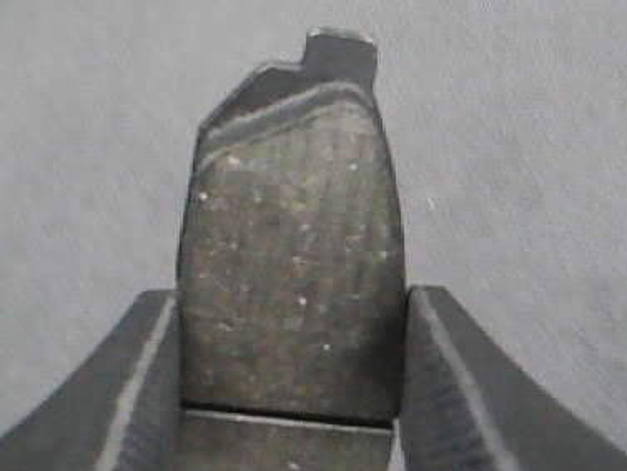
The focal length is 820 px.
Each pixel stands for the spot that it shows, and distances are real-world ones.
The spot at pixel (x=62, y=27) and the spot at pixel (x=386, y=87) sit about 12.8 cm from each other.
The actual distance between the spot at pixel (x=459, y=428) and the spot at pixel (x=326, y=5) is close to 24.4 cm.
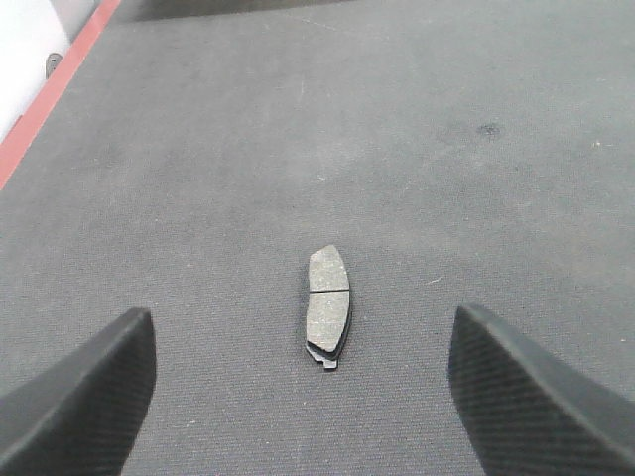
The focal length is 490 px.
The spot at pixel (x=512, y=168) and the spot at pixel (x=190, y=131) sit about 37.0 cm from each other.
The actual distance between the spot at pixel (x=367, y=37) and the spot at pixel (x=629, y=258) is close to 46.6 cm.
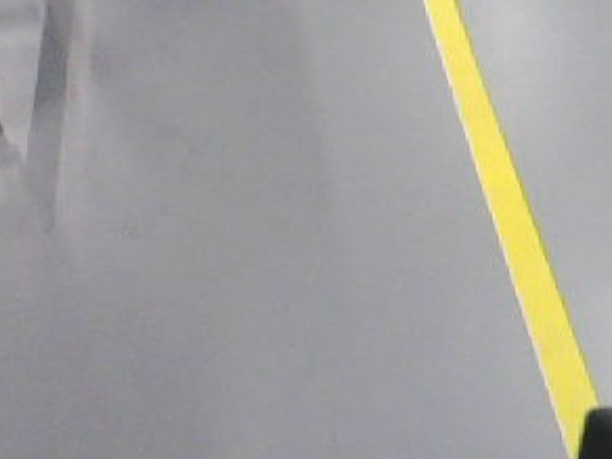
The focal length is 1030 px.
The spot at pixel (x=93, y=279) and the spot at pixel (x=512, y=334) sit about 60.0 cm from each other.
The actual distance between the spot at pixel (x=151, y=11) and the spot at pixel (x=114, y=269) is close to 65.8 cm.
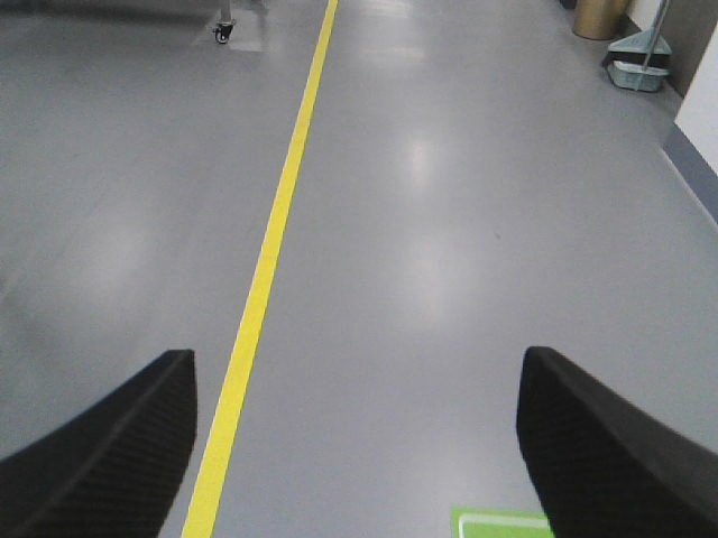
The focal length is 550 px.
The spot at pixel (x=597, y=349) and the spot at pixel (x=101, y=359) sit about 123.5 cm from each other.
The actual distance between the spot at pixel (x=389, y=332) and the spot at pixel (x=337, y=444) is close to 34.5 cm.
